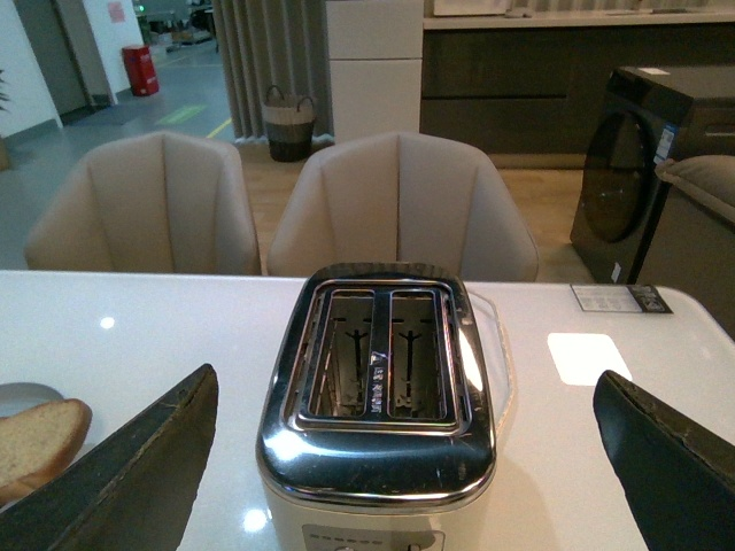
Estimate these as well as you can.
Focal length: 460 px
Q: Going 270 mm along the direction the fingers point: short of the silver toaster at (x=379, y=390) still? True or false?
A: false
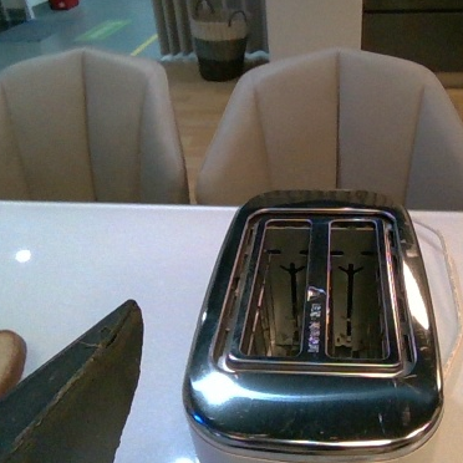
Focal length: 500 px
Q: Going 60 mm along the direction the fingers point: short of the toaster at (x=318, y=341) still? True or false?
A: true
